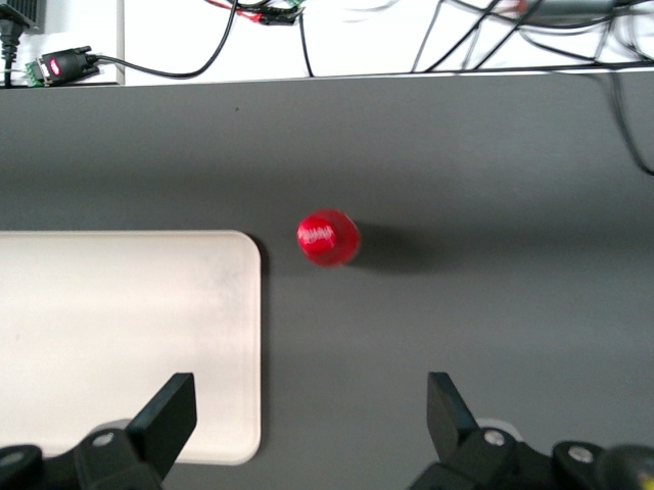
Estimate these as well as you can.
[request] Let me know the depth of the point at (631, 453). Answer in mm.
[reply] About 101 mm from the camera.
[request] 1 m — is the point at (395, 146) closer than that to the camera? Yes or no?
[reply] yes
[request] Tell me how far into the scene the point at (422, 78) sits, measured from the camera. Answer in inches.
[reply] Maybe 17 in.
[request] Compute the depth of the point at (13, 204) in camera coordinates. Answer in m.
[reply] Depth: 0.48 m.
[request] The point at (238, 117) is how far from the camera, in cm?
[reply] I'd say 46 cm.
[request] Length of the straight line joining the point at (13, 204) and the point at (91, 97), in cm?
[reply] My estimate is 16 cm.
